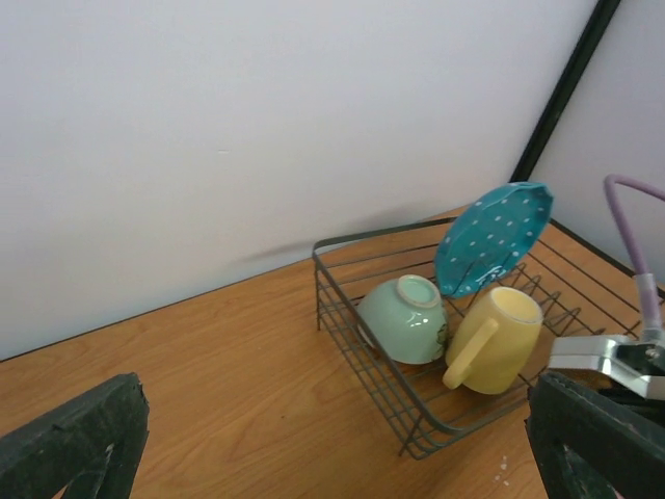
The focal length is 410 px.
The distance from the camera to the spot at x=206, y=416 is 401mm.
The spot at x=502, y=94 lies at roughly 707mm from the camera.
The spot at x=586, y=397 is at a depth of 75mm.
